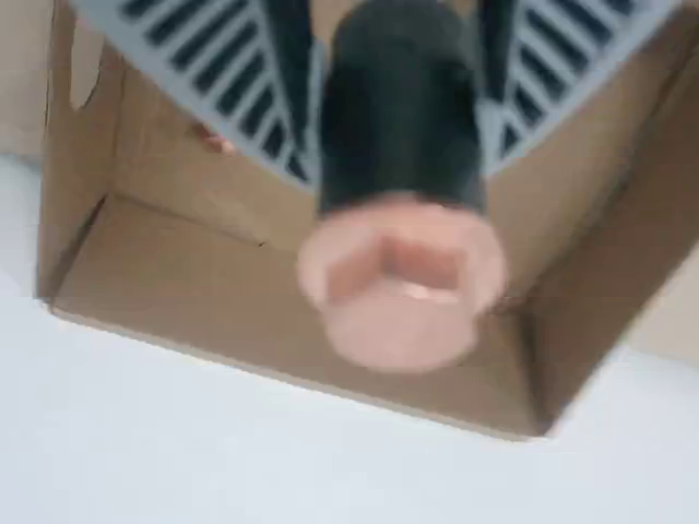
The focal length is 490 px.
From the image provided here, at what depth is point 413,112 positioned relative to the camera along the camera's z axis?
10.0 cm

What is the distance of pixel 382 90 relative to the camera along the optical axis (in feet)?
0.340

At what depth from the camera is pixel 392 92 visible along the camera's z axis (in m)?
0.103

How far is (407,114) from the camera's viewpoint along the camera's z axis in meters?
0.100
